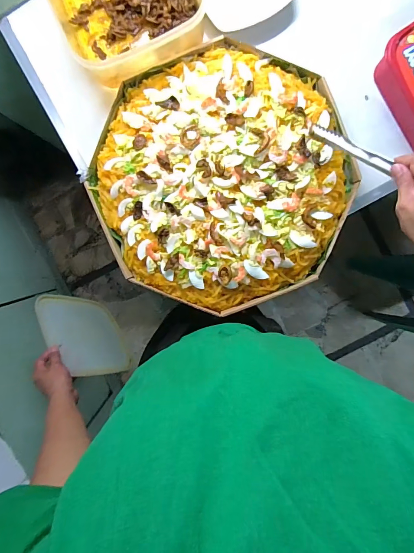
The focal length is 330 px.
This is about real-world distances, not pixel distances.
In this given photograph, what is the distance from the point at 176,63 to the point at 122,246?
0.995 feet

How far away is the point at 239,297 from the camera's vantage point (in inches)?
21.88

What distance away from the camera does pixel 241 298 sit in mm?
556

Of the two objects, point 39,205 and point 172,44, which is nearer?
point 172,44

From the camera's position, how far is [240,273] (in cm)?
52.7

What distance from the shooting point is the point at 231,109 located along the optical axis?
500mm

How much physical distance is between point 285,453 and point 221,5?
739mm

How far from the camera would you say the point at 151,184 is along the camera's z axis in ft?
1.70

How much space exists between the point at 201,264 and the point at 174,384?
277mm

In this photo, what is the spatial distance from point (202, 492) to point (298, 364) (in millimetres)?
122

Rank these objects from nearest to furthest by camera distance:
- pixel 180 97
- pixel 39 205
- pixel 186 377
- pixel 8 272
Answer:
pixel 186 377
pixel 180 97
pixel 8 272
pixel 39 205

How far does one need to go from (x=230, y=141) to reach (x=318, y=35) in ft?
1.29

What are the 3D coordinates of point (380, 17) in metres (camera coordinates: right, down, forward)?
(0.337, -0.504, 0.630)

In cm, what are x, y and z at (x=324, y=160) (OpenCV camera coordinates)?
(18.4, -18.3, 51.3)

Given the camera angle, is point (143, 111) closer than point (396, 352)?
Yes

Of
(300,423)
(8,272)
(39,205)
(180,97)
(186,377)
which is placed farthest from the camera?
(39,205)

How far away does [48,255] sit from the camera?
51.23 inches

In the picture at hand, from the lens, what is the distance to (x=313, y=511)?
0.632ft

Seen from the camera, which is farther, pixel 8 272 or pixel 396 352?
pixel 396 352

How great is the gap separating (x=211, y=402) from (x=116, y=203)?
377 mm

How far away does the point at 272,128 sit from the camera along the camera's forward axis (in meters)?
0.50

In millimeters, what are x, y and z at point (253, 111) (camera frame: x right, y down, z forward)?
(72, -254, 501)

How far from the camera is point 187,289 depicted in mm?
546
